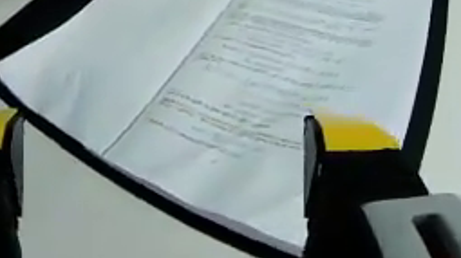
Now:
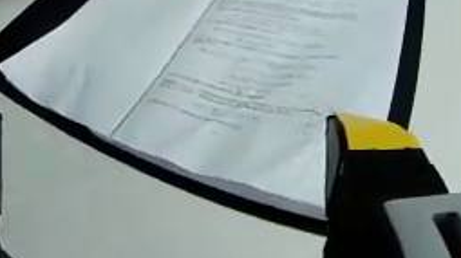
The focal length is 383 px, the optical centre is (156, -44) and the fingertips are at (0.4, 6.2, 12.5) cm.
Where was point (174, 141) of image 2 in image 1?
[171, 167]
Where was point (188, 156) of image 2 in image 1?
[185, 184]
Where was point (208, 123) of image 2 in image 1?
[209, 150]
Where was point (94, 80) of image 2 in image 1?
[92, 89]
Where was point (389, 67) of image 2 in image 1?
[405, 99]
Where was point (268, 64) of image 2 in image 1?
[277, 90]
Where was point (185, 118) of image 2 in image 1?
[184, 142]
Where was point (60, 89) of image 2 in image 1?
[55, 96]
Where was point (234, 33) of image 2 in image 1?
[242, 52]
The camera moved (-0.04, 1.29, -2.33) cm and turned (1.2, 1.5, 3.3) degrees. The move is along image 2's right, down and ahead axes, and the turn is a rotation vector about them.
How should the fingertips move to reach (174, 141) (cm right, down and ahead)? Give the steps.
In image 1: (171, 167)
Lens distortion: too large to triangulate
Depth by eye ~ 24.4 cm
Right of the camera ~ 1.3 cm
Down from the camera ~ 12.9 cm
From the fingertips = (right, down, depth) - fingertips = (1.3, 12.9, 24.4) - (0.4, 6.2, 12.5) = (0.9, 6.7, 11.9) cm
Between the fingers? no
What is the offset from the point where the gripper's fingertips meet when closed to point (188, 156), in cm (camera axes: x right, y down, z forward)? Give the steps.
In image 1: (185, 184)
Lens distortion: too large to triangulate
Depth by eye ~ 22.8 cm
Right of the camera ~ 2.2 cm
Down from the camera ~ 13.2 cm
From the fingertips = (right, down, depth) - fingertips = (2.2, 13.2, 22.8) - (0.4, 6.2, 12.5) = (1.8, 7.0, 10.3) cm
Between the fingers? no
